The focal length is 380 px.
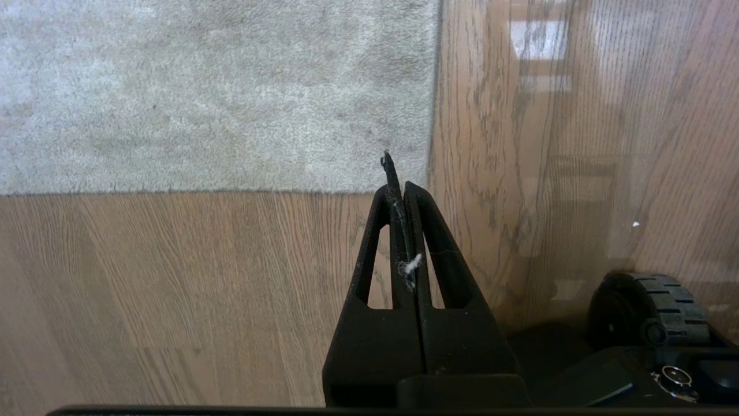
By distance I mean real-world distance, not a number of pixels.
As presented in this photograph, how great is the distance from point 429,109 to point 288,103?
0.167m

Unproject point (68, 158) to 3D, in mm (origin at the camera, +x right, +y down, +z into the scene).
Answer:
(-396, -74, 488)

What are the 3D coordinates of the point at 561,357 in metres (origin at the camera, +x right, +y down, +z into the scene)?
(0.251, 0.188, 0.491)

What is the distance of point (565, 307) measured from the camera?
0.562m

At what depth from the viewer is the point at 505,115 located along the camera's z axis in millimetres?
451

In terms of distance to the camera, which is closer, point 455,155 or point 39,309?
point 455,155

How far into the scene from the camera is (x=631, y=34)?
409 mm

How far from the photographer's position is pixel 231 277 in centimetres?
56.1

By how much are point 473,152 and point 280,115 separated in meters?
0.240

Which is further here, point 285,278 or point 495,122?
point 285,278

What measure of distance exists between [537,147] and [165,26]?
17.99 inches

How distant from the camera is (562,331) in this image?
551 mm

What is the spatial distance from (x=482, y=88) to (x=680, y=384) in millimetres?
351

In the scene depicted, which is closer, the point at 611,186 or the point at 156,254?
the point at 611,186

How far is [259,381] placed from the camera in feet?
2.110

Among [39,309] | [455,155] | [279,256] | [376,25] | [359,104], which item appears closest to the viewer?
[376,25]

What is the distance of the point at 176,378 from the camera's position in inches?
25.55

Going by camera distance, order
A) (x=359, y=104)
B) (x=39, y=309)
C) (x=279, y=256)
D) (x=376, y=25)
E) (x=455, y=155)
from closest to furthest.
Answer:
(x=376, y=25), (x=359, y=104), (x=455, y=155), (x=279, y=256), (x=39, y=309)

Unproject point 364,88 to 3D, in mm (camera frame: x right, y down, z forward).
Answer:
(-7, -144, 427)

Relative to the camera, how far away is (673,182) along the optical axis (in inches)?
18.76

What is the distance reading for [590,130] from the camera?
1.489ft

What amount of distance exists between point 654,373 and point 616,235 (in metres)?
0.203

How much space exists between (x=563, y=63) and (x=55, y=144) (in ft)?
2.083
